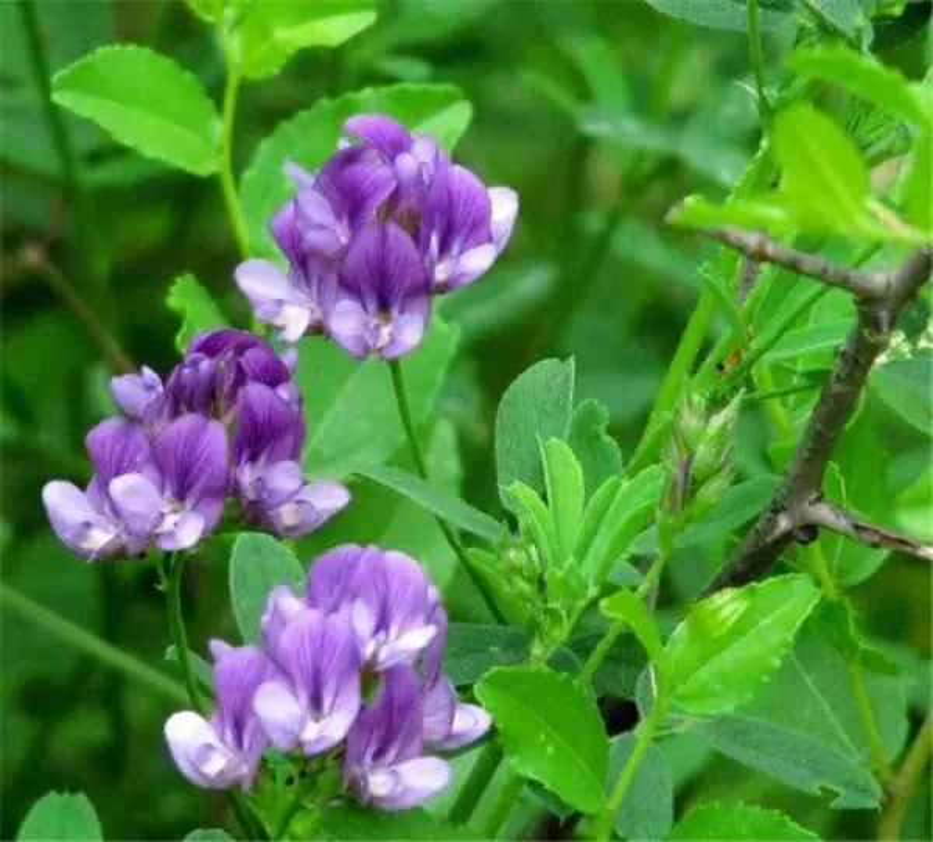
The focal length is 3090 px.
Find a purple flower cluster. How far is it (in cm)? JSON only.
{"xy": [336, 685], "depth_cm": 22.2}
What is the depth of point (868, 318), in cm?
21.5
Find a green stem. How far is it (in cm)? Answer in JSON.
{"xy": [426, 478], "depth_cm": 25.3}
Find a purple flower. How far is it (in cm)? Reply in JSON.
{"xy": [279, 467], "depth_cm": 23.8}
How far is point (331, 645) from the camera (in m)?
0.22
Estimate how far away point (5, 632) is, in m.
0.40
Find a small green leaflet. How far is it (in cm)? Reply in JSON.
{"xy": [143, 105], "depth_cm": 29.0}
